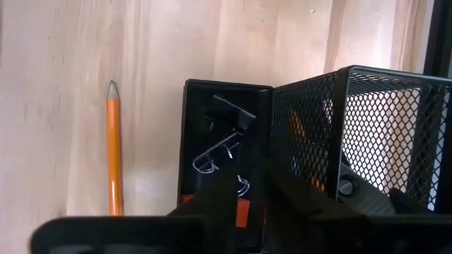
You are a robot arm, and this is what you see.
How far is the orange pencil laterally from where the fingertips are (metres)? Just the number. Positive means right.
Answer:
-0.087
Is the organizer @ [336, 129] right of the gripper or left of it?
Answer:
right
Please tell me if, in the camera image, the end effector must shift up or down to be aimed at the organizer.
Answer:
up
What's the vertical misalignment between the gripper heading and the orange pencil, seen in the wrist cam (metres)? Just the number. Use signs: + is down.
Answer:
-0.006
